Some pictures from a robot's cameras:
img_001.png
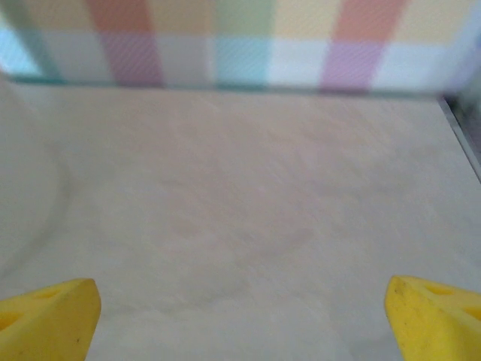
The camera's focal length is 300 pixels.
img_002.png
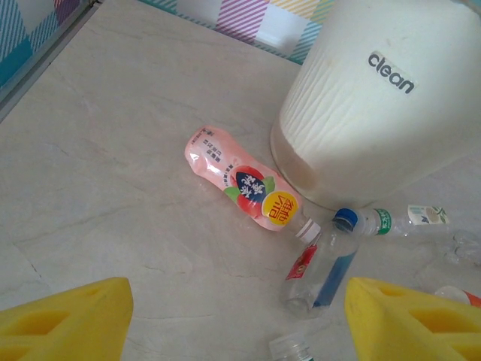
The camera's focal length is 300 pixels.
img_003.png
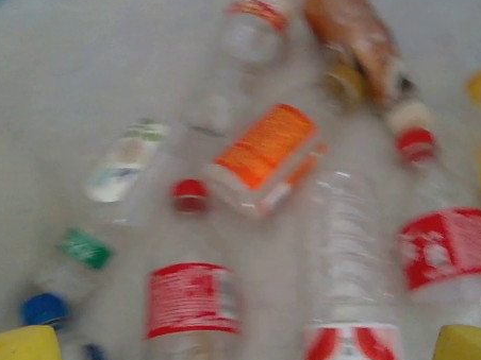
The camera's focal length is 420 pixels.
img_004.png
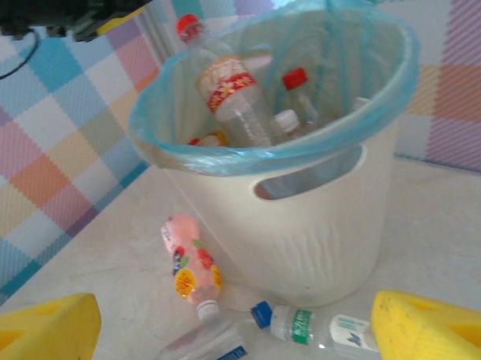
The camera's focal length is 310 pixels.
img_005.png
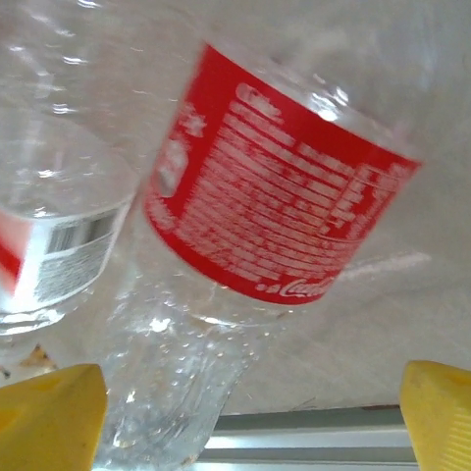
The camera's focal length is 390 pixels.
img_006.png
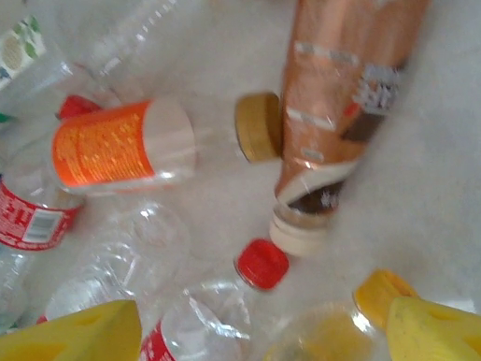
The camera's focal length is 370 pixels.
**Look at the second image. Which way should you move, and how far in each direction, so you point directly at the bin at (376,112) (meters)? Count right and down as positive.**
[+0.139, -0.005]

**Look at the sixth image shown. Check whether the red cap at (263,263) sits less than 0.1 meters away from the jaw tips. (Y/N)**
N

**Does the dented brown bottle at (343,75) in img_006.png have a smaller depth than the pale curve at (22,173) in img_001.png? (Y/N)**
Y

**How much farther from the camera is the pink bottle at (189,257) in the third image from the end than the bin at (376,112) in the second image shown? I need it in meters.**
0.176

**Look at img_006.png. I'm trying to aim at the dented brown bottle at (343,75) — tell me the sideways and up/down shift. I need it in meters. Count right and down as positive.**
[+0.037, -0.042]

